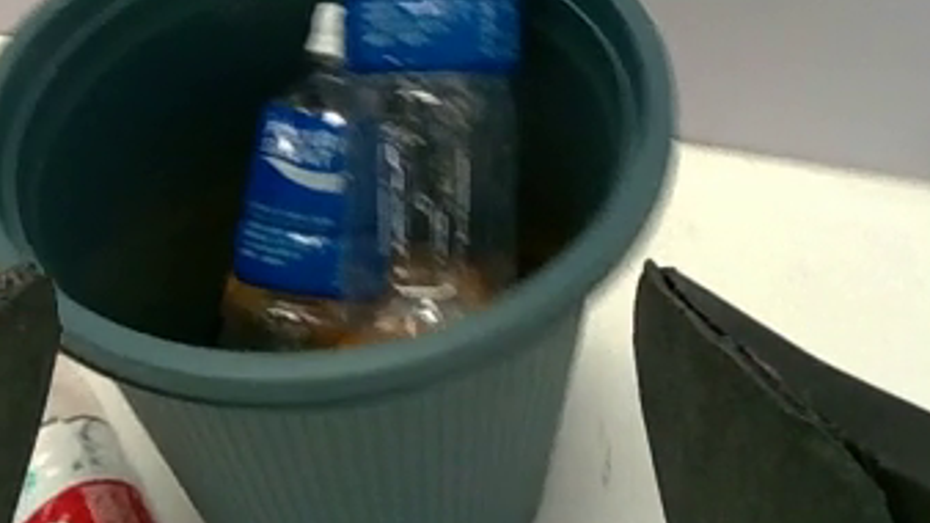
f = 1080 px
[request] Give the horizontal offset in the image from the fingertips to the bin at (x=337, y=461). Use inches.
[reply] Left: 0.4 in
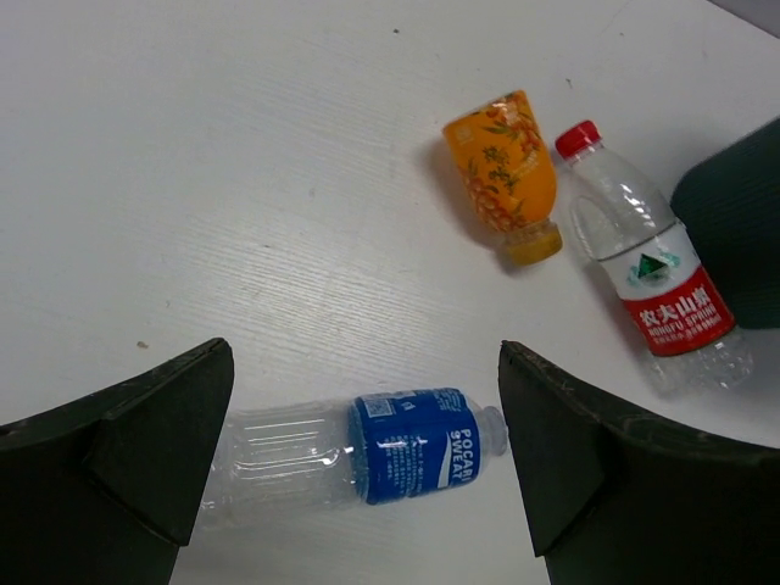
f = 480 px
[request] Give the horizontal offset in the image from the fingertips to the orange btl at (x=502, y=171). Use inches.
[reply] Right: 3.4 in
